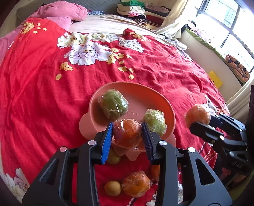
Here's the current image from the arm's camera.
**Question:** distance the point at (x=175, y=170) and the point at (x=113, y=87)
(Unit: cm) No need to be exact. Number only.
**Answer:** 17

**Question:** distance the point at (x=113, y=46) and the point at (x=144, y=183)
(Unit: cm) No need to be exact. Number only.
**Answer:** 39

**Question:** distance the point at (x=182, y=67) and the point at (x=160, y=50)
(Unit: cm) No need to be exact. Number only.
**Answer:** 14

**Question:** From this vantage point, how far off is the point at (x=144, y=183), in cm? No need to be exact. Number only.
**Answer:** 10

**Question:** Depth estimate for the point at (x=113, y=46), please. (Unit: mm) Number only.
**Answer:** 319

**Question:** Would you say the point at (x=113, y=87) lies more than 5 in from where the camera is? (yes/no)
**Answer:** Yes.

